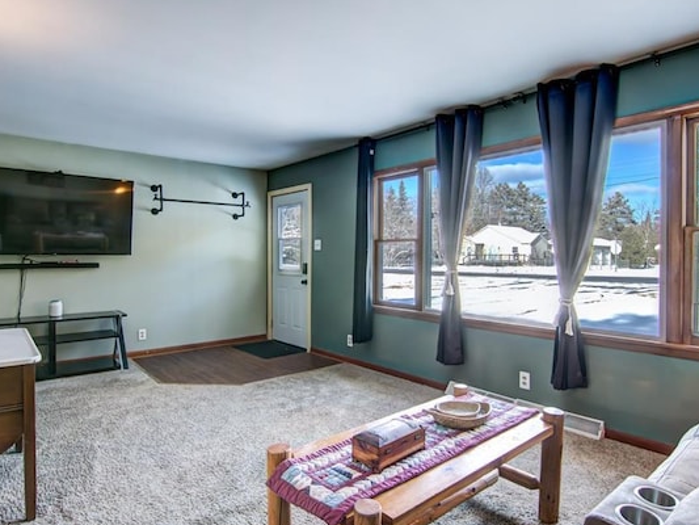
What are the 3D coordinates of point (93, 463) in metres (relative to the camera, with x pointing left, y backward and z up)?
(1.45, -2.48, -1.14)

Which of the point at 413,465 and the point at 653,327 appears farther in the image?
the point at 653,327

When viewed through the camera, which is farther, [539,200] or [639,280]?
[539,200]

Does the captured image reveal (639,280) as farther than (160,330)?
No

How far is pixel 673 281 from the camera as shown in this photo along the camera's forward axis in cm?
258

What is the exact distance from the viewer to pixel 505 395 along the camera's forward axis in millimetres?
3377

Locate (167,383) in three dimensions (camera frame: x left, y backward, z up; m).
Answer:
(1.66, -3.99, -1.10)

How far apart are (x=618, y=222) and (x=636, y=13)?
1249 millimetres

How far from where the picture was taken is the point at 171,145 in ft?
15.2

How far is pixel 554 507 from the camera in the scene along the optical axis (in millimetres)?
1951

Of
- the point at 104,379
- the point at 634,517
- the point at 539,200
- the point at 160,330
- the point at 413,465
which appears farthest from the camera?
the point at 160,330

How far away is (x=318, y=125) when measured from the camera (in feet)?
13.1

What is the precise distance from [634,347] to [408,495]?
2.09m

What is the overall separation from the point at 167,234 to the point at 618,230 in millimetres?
4607

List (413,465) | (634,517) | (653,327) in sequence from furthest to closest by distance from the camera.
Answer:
1. (653,327)
2. (413,465)
3. (634,517)

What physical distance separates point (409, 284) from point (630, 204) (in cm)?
196

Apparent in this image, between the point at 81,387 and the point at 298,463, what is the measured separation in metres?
3.15

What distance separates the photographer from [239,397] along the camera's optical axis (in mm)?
3613

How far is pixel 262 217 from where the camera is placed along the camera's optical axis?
6.01 meters

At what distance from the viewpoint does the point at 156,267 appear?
5.16m

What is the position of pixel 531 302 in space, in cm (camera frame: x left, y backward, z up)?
(-140, -335, -31)

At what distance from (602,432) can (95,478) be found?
302 centimetres

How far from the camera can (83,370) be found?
14.2ft
